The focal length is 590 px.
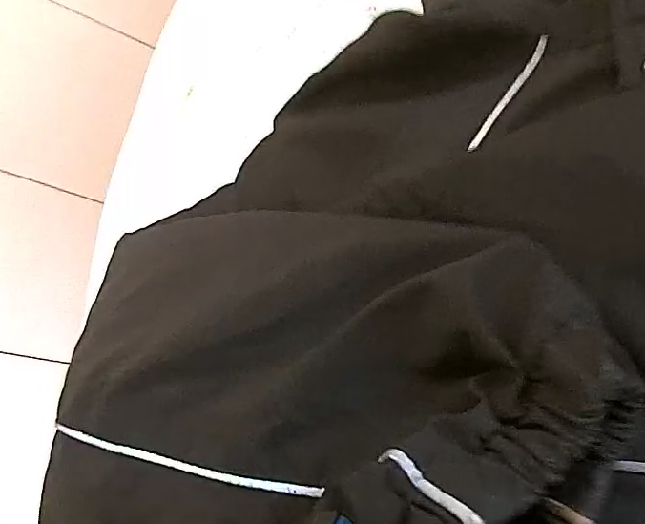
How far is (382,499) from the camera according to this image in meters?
0.113

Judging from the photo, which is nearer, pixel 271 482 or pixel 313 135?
pixel 271 482

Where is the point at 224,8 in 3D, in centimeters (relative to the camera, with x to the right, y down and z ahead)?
(-9.6, -22.0, 47.9)

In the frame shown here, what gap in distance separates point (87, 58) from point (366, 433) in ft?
4.512

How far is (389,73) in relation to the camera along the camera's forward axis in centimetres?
23.1

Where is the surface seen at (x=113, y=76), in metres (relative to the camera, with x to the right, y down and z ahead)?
(-0.522, -0.451, 1.314)

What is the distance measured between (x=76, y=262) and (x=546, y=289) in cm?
127.9

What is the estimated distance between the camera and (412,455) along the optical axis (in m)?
0.115

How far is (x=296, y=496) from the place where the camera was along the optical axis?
0.153m

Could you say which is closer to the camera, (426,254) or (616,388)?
(616,388)

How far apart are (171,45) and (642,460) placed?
0.566 meters

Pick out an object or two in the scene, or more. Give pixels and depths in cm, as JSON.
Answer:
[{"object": "sleeve cuff", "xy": [499, 492], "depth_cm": 10.7}]

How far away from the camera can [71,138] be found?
4.089 ft

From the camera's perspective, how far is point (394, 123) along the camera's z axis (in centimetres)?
22.4

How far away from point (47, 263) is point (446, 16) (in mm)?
1188

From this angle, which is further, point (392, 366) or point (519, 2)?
point (519, 2)

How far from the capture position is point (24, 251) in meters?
1.168

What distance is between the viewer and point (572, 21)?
18.7 centimetres
